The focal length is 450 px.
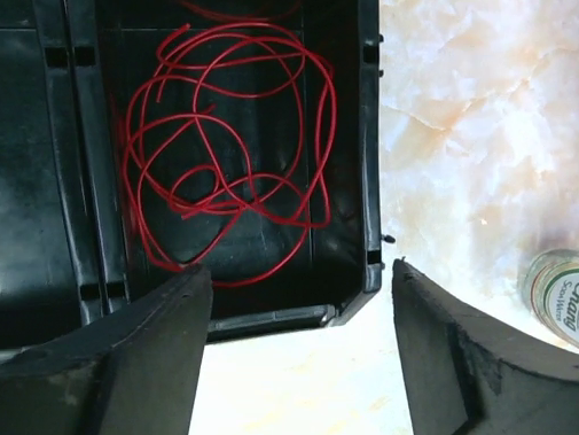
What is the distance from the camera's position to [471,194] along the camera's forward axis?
0.994 ft

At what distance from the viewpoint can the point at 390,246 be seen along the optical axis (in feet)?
0.969

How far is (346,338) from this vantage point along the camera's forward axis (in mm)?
301

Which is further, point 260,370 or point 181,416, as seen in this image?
point 260,370

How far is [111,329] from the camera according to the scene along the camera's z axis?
90 millimetres

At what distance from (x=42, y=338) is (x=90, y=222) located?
85mm

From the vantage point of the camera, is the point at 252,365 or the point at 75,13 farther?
the point at 252,365

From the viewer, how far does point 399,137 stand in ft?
0.927

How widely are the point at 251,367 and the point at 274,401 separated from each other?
0.030 m

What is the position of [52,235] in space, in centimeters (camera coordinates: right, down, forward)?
(-12.9, 1.0, 24.4)

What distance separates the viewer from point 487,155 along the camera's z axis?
0.300 metres

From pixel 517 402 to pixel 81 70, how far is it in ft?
0.547

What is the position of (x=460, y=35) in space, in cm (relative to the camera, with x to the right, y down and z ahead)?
(10.8, -11.5, 27.9)

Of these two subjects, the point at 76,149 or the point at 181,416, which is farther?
the point at 76,149

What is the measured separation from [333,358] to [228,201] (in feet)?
0.425

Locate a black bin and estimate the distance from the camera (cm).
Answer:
[372,113], 19.5 cm

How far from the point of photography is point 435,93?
0.927ft

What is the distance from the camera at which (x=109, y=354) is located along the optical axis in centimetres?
7.7

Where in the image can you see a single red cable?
(212,152)
